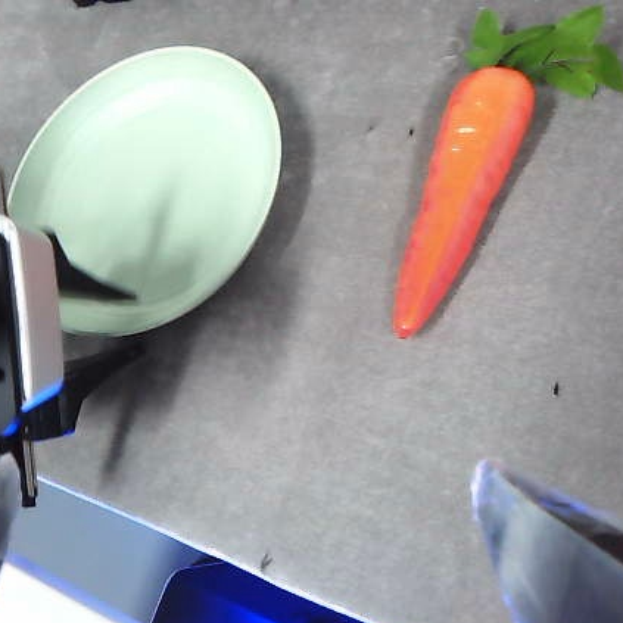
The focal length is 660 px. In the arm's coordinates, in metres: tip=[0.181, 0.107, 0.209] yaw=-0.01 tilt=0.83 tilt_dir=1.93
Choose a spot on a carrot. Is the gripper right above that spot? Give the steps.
Carrot: at (486, 117)
Going straight down, the gripper lands at: (407, 563)
Offset right in the picture ≈ 0.062 m
Offset up in the picture ≈ 0.201 m
Picture right, in the arm's axes = (cos(yaw), sin(yaw)) = (cos(-0.01), sin(-0.01)) = (1.000, -0.010)
Picture up, in the arm's axes = (-sin(yaw), cos(yaw)) = (0.010, 1.000)
Move = offset right * picture right + offset up * picture up = 0.062 * (1.000, -0.010) + 0.201 * (0.010, 1.000) = (0.064, 0.200) m
Goal = tip + move = (0.181, 0.107) + (0.064, 0.200) = (0.245, 0.307) m
Distance to move = sqrt(0.064^2 + 0.200^2) = 0.210 m
Lined up (within 0.02 m)? 0.210 >= 0.02, so no
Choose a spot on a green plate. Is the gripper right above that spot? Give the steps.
Green plate: at (149, 173)
Going straight down, the gripper lands at: (407, 563)
Offset right in the picture ≈ -0.149 m
Offset up in the picture ≈ 0.253 m
Picture right, in the arm's axes = (cos(yaw), sin(yaw)) = (cos(-0.01), sin(-0.01)) = (1.000, -0.010)
Picture up, in the arm's axes = (-sin(yaw), cos(yaw)) = (0.010, 1.000)
Move = offset right * picture right + offset up * picture up = -0.149 * (1.000, -0.010) + 0.253 * (0.010, 1.000) = (-0.146, 0.254) m
Goal = tip + move = (0.181, 0.107) + (-0.146, 0.254) = (0.035, 0.361) m
Distance to move = sqrt((-0.146)^2 + 0.254^2) = 0.293 m
Lined up (within 0.02 m)? 0.293 >= 0.02, so no
